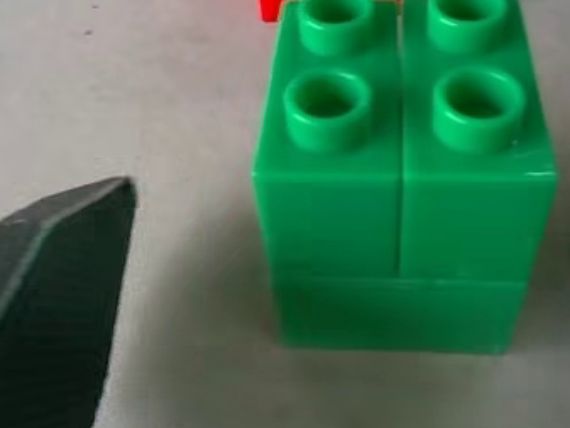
Query: Find the distance between the green cube near (411, 166) and the camera.
Result: 7.2 cm from the camera.
Query: dist the spot at pixel (296, 154) to the green cube near (411, 166)?
Result: It's about 1.3 cm.
Query: how far away is the spot at pixel (117, 34) from the camera in this shot
Result: About 14.6 cm.
Query: Range to the spot at pixel (296, 154)?
Result: 7.5 cm or so.
Query: If I'm looking through this camera, how far away is the spot at pixel (327, 65)?
Result: It's roughly 8.4 cm from the lens.
